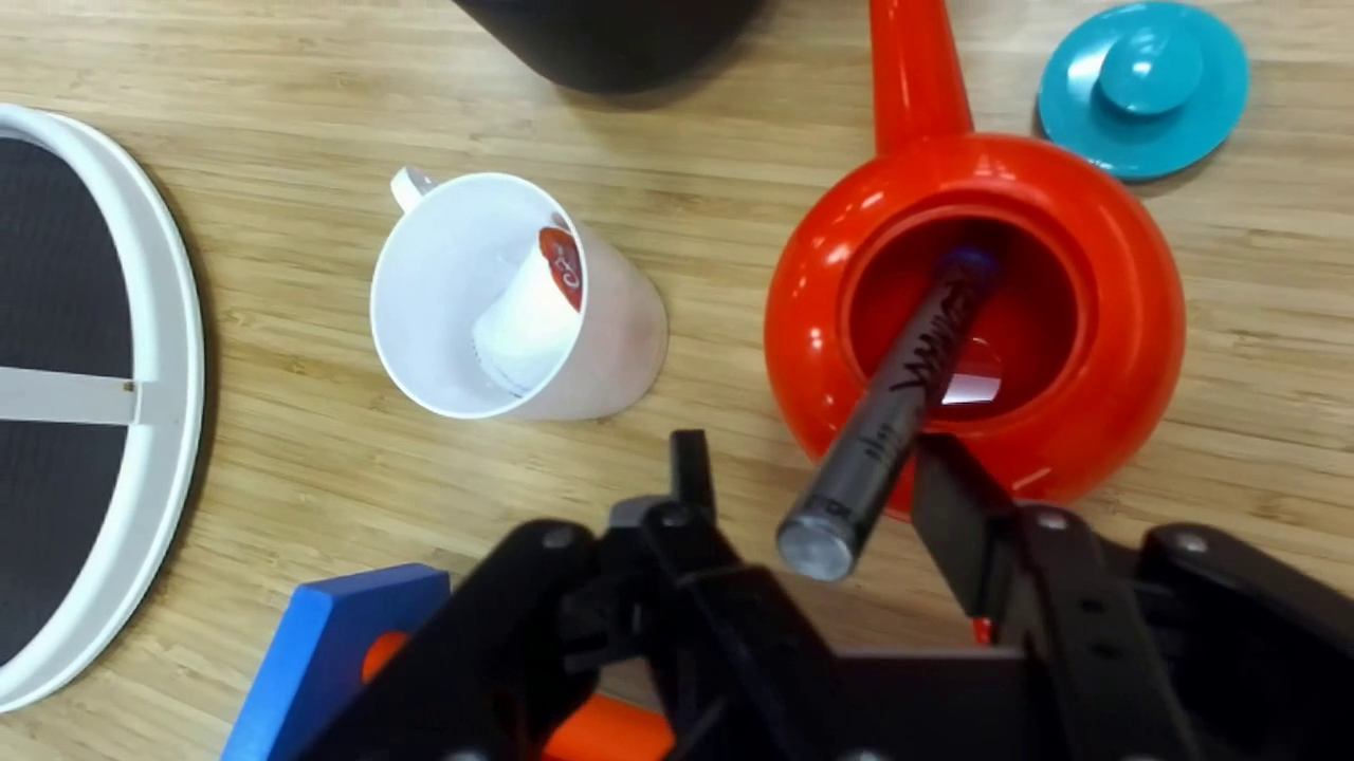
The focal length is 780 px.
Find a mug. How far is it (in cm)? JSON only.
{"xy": [623, 329], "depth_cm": 24.4}
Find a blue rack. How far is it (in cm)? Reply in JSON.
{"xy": [313, 655], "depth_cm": 21.9}
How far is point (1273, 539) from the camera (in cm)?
22.6
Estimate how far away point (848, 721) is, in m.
0.074
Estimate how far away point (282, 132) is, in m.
0.362
